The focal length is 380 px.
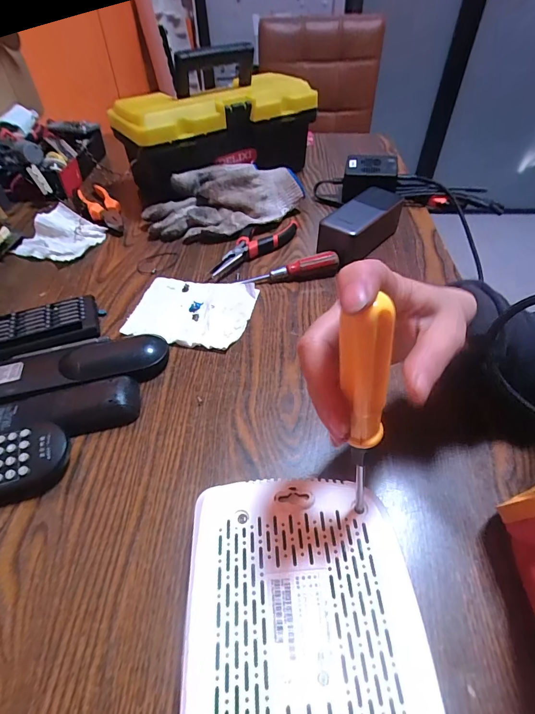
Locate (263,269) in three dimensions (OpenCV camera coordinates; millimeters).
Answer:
(-5, -111, 481)

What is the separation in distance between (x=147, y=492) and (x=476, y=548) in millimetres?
238

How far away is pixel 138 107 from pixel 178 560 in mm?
526

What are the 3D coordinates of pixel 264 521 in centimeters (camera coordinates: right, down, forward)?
(-0.2, 10.5, 24.1)

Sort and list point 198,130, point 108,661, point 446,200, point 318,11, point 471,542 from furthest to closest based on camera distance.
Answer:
point 318,11, point 446,200, point 198,130, point 471,542, point 108,661

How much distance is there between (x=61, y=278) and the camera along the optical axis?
1.508ft

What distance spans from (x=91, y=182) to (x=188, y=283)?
28.7 cm

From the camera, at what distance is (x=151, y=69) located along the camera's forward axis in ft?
4.214

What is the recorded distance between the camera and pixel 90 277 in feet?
1.496

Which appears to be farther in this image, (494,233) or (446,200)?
(494,233)

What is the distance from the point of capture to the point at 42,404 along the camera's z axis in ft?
1.032

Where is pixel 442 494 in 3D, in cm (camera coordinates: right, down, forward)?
(13.4, 10.5, 29.0)

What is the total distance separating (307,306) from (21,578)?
33.9cm

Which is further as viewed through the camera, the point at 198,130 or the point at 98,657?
the point at 198,130

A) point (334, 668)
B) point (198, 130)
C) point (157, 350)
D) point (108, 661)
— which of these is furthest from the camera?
point (198, 130)

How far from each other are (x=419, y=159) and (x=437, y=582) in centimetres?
229.6

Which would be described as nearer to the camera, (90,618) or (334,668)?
(334,668)

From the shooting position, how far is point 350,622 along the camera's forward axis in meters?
0.205

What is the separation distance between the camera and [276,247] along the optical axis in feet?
1.652

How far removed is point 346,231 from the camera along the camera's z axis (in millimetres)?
447

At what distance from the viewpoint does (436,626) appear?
235mm

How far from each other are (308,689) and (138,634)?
10.6cm

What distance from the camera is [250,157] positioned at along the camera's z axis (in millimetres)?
585
